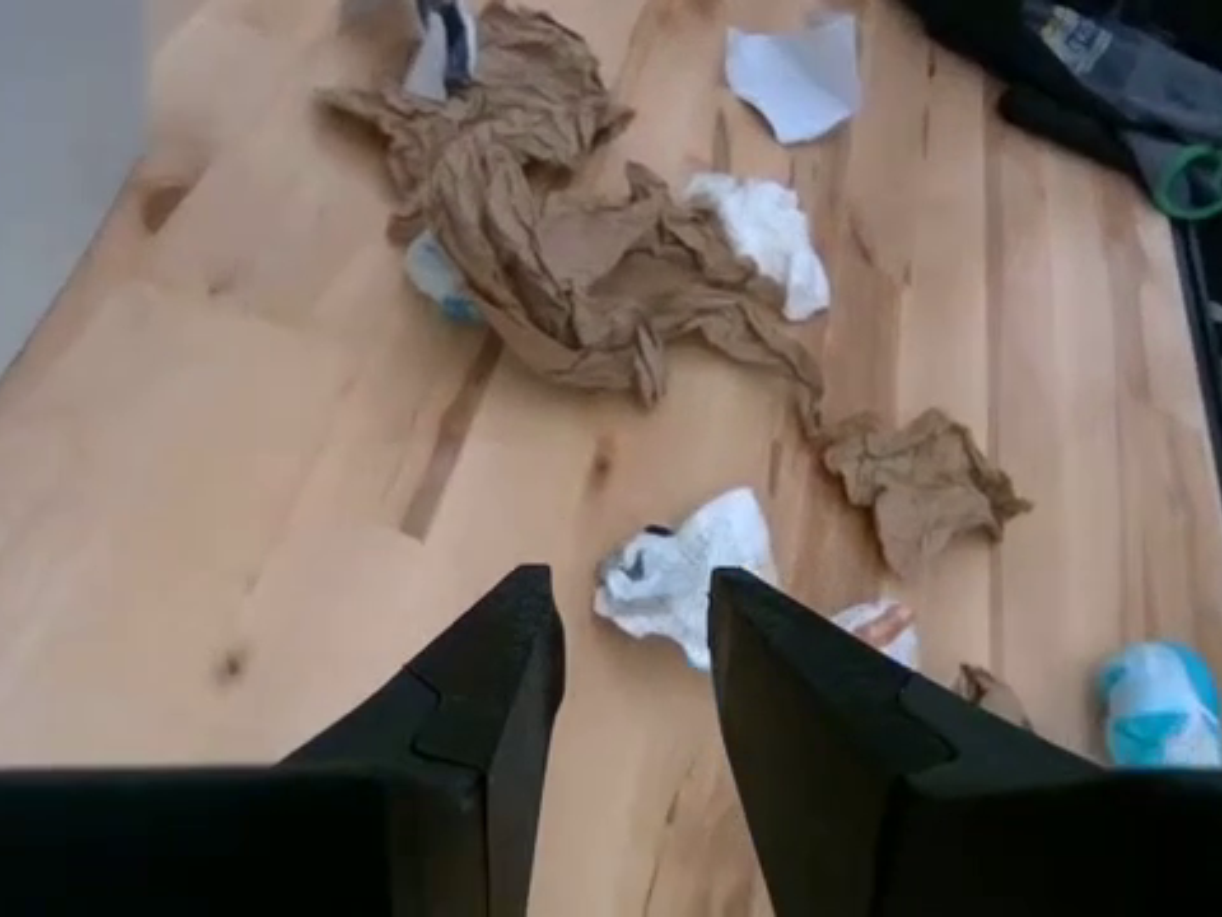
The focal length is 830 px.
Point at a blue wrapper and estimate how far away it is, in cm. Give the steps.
Pixel: (1154, 701)
Endpoints: (1103, 712), (1219, 701)
Span in the image = √((1219 − 1103)² + (712 − 701)²) = 117 px
Physical span ≈ 4.2 cm
Depth = focal length × physical span ÷ span in the image = 830 × 4.2 ÷ 117 = 29.8 cm
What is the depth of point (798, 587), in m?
0.313
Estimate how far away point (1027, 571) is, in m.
0.353
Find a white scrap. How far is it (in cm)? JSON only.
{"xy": [795, 77], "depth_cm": 45.9}
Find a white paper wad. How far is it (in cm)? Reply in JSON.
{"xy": [683, 574], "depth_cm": 28.5}
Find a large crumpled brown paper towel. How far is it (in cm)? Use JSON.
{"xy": [530, 217], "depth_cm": 29.7}
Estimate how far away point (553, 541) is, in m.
0.291
